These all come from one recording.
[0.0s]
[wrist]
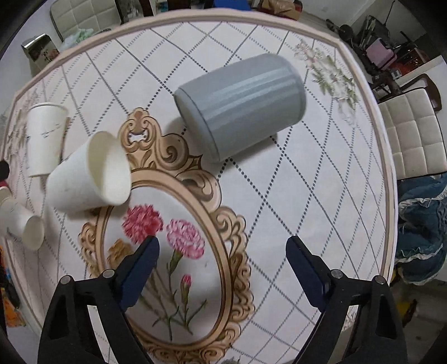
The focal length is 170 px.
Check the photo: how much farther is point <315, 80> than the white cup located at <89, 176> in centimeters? 10.5 cm
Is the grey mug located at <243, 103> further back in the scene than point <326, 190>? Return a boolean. false
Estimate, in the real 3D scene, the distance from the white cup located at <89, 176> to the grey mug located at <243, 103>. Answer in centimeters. 12.7 cm
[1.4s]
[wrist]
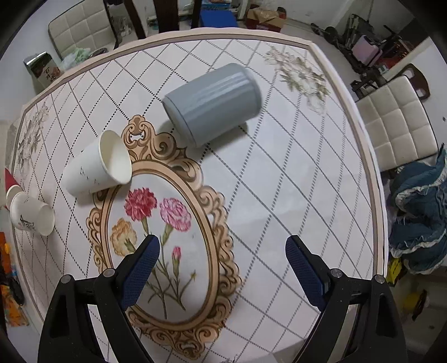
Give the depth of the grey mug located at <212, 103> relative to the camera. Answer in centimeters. 16.1 cm
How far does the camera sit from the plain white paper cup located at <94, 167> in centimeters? 14.8 cm
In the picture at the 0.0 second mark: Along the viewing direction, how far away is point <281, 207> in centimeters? 18.9 cm
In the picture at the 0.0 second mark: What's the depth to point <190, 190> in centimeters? 17.8 cm
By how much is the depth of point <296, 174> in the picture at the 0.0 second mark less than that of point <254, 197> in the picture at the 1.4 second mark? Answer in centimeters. 3.5 cm
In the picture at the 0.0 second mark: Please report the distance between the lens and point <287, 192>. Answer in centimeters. 19.1 cm
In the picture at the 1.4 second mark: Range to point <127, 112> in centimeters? 22.2 cm
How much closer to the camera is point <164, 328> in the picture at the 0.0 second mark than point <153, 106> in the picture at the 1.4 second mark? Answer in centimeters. 6.3 cm
